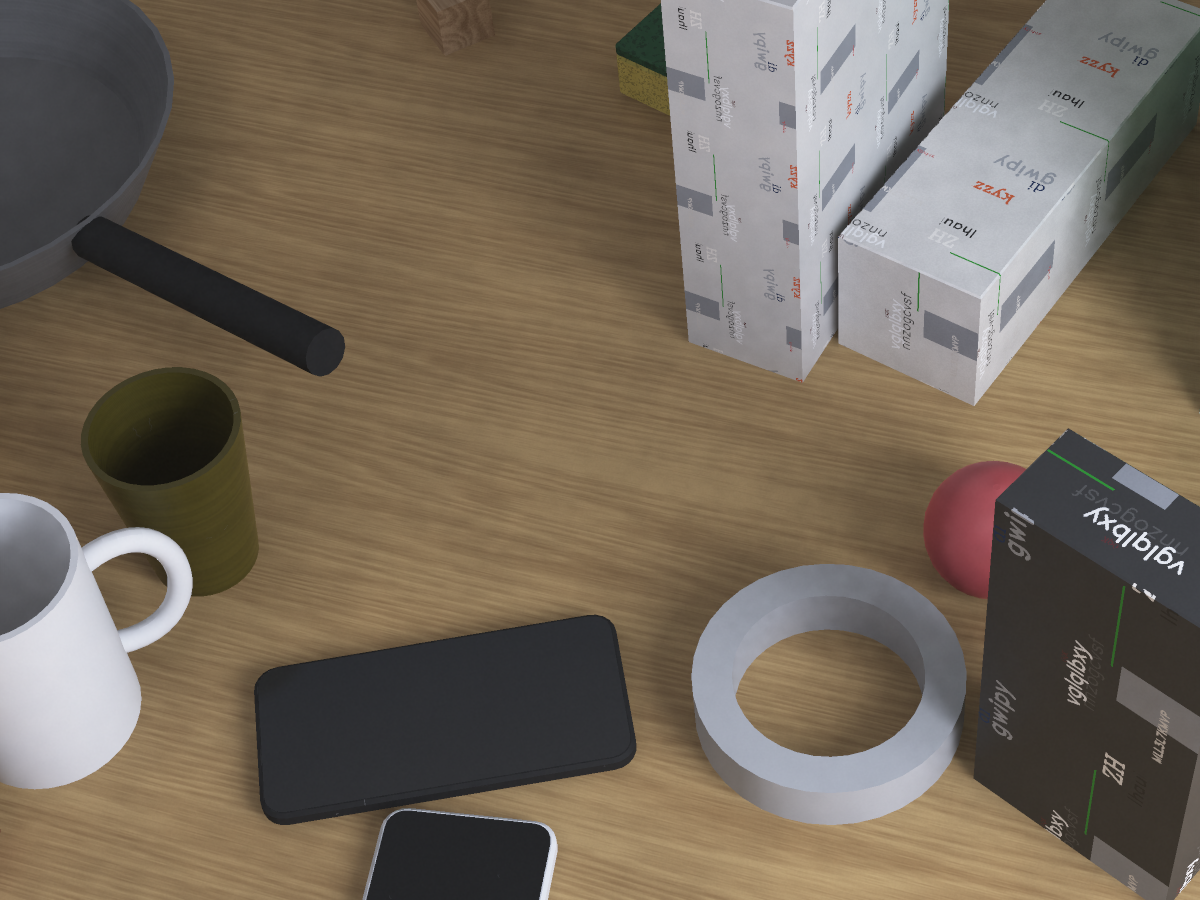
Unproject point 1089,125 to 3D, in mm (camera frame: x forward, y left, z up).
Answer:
(1019, -218, 145)

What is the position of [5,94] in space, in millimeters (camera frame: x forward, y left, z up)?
(1198, 312, 186)

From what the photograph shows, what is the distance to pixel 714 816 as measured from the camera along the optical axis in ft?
2.932

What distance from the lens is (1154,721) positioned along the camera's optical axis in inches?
30.40

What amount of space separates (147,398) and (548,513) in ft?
0.585

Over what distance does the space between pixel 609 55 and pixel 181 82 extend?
8.86 inches

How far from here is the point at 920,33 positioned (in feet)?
3.310

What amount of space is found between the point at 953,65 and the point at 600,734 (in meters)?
0.431

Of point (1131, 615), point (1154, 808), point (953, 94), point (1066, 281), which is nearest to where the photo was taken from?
point (1131, 615)

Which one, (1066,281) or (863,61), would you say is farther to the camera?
(1066,281)

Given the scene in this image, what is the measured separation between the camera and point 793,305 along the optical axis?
3.258ft

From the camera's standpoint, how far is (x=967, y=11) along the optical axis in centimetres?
118.1

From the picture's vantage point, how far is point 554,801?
904 mm

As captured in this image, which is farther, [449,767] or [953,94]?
[953,94]

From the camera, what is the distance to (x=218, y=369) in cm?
106.7

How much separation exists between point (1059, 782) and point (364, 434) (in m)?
0.359

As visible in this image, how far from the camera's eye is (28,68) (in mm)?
1210

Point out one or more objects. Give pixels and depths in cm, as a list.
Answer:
- mug [69,644]: 87.7 cm
- box [1017,189]: 99.7 cm
